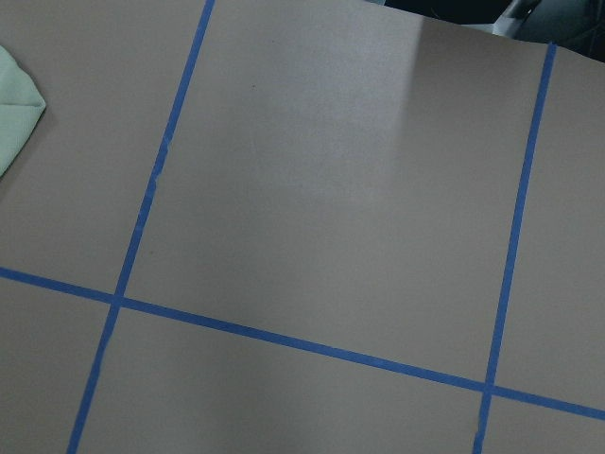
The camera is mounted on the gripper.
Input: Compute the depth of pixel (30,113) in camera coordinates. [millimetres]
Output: Looks like 471 millimetres.
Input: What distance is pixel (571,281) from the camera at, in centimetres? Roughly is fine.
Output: 48 centimetres or so.
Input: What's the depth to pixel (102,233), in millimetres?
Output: Somewhere near 464 millimetres.
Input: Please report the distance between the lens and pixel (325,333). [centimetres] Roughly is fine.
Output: Approximately 46 centimetres.
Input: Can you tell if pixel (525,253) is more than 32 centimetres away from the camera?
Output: Yes.
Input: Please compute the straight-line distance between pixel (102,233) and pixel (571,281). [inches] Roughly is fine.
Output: Roughly 20 inches.
